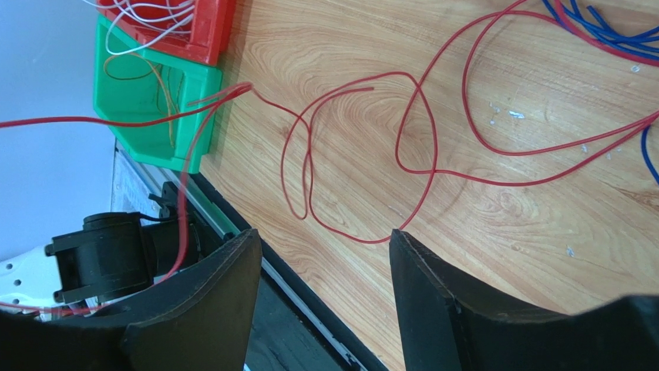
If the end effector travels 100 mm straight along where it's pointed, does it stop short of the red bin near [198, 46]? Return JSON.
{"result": true}

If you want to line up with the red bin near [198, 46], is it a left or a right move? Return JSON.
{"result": "left"}

